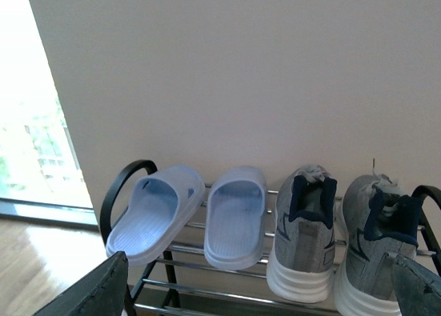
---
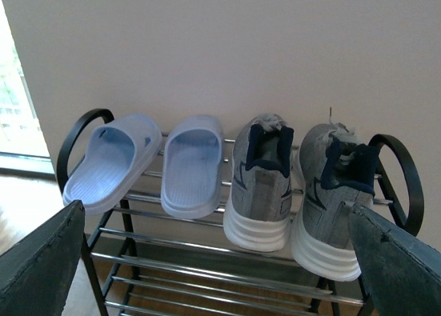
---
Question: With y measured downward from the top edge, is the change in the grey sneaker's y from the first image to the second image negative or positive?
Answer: Negative.

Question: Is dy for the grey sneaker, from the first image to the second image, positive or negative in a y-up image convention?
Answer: Positive.

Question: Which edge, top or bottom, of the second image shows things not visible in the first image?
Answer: Bottom.

